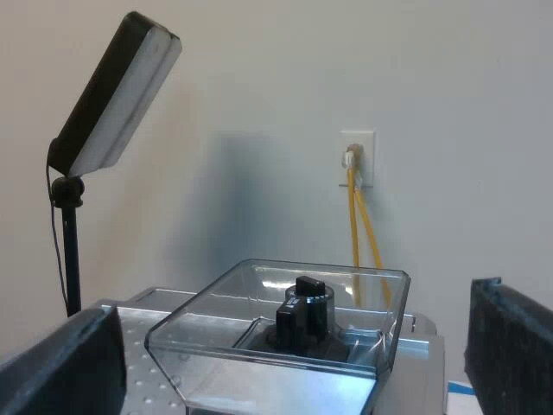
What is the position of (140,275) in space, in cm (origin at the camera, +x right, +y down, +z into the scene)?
(-37.8, 15.3, 138.9)

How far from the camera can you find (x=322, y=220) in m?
1.200

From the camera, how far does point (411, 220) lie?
1.143 meters

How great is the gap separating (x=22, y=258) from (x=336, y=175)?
2.946 ft

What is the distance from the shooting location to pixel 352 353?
13.35 inches

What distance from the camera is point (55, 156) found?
90.3 cm

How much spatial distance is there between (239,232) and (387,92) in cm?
47.2

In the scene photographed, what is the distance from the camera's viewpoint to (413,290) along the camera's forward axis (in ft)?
3.835

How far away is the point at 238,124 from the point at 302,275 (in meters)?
0.865

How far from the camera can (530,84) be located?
40.81 inches

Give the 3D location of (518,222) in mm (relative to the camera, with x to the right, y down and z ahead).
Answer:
(472, 11, 1075)

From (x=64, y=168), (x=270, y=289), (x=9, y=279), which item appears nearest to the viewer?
(x=270, y=289)

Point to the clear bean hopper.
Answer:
(216,341)

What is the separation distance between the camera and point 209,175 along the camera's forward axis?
4.199 ft

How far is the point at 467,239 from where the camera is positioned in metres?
1.112

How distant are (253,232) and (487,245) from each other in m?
0.523

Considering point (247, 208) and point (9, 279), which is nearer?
point (247, 208)

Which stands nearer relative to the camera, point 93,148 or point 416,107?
point 93,148
